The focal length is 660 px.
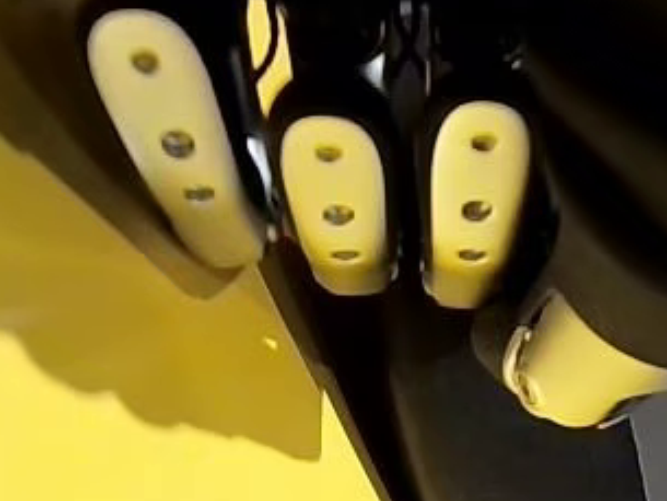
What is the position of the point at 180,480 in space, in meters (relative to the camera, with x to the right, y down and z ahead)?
(-0.026, 0.039, 0.112)

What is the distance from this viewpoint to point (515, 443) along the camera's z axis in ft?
0.464

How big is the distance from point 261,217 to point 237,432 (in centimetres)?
4.6

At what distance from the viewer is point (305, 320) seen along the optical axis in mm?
155

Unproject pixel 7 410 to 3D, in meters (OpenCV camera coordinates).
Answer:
(-0.042, 0.021, 0.093)

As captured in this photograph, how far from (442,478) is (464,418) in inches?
0.74

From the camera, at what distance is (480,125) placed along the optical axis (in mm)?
76

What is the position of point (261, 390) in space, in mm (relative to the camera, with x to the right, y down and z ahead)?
(-15, 29, 137)

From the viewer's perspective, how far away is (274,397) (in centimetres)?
13.9

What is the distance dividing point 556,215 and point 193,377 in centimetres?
7.5

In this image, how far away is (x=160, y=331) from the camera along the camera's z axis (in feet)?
0.390

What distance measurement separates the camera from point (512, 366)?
0.091m

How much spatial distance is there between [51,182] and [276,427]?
0.060 m

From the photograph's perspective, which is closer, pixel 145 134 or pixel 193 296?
pixel 145 134

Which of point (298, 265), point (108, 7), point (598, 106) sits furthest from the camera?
point (298, 265)

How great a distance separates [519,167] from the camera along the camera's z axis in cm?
8.0

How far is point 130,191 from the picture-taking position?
0.107m

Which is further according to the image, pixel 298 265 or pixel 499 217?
pixel 298 265

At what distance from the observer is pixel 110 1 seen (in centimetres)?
7.8

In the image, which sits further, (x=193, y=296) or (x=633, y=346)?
(x=193, y=296)

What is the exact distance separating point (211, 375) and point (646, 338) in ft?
0.278

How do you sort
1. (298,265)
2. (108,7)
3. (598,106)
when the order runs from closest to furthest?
1. (598,106)
2. (108,7)
3. (298,265)
